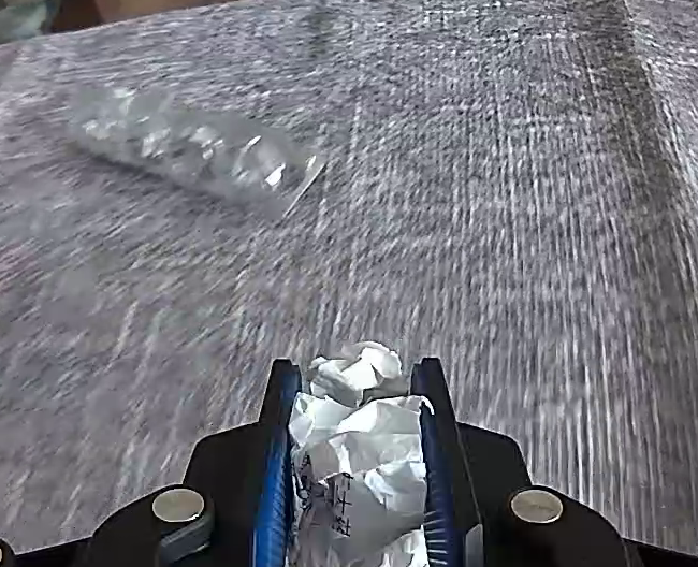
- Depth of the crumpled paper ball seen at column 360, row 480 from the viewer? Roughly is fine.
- The camera sees the crumpled paper ball seen at column 360, row 480 at a depth of 0.10 metres.
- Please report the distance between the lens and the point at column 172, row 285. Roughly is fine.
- From the lens, the point at column 172, row 285 is about 0.22 metres away.
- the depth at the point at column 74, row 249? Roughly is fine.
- The distance from the camera to the point at column 74, row 249 is 0.24 metres.
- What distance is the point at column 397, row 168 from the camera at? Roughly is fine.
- The range from the camera to the point at column 397, row 168 is 0.23 metres.
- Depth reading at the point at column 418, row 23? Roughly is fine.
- Seen from the camera, the point at column 418, row 23 lies at a depth of 0.27 metres.
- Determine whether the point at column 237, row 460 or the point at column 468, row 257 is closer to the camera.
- For the point at column 237, row 460 versus the point at column 468, row 257, closer to the camera is the point at column 237, row 460.
